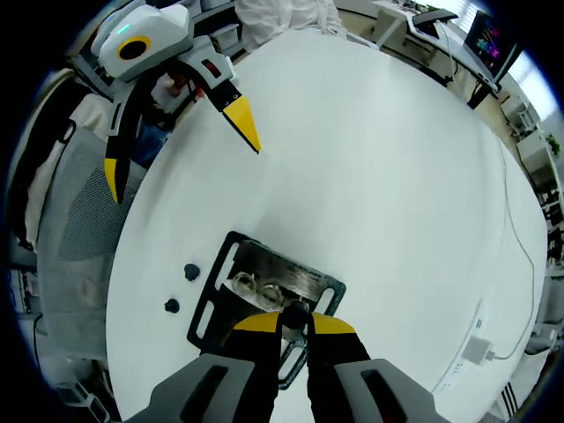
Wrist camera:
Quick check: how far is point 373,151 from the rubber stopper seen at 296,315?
about 20.6 cm
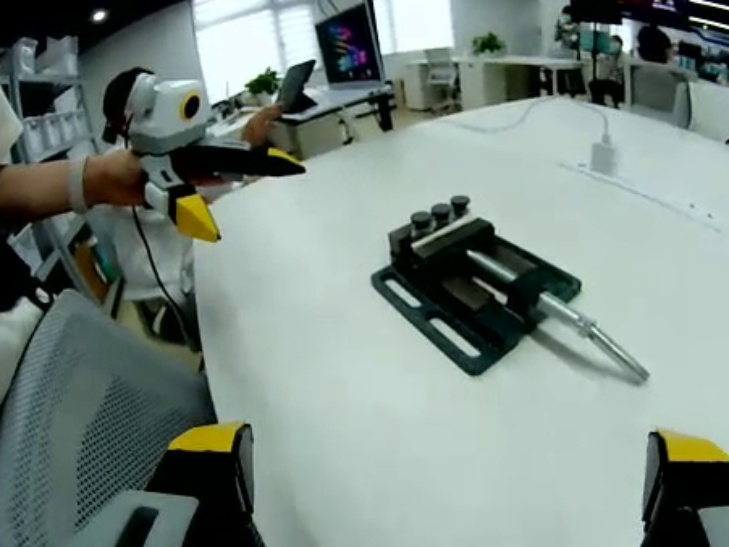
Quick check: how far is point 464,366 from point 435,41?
about 514.1 cm
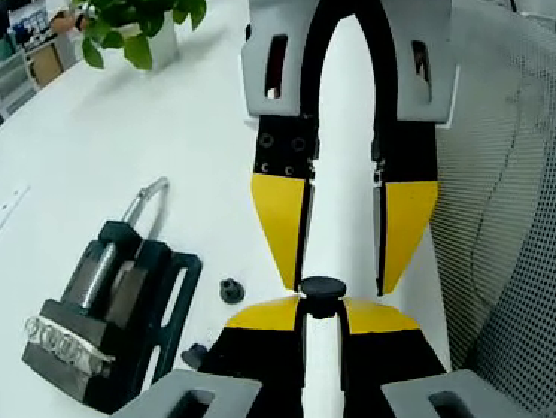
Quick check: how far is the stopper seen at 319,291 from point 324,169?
about 20.1 cm
